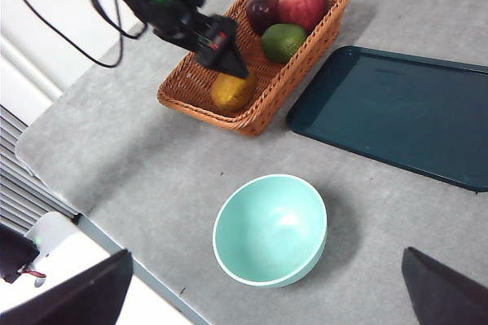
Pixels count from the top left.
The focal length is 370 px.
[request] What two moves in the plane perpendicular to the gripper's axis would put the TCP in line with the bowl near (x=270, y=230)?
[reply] right: 0.4 centimetres; down: 14.1 centimetres
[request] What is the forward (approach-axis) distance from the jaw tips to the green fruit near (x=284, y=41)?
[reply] 43.9 centimetres
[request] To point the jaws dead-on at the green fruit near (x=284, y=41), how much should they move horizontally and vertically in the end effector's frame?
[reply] right: 2.4 centimetres; up: 5.5 centimetres
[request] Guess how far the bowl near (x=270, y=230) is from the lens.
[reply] 41.6 centimetres
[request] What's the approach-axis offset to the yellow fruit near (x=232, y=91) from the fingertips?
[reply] 41.0 centimetres
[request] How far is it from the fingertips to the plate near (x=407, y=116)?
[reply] 37.1 centimetres
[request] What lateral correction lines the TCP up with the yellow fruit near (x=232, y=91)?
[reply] left: 4.8 centimetres
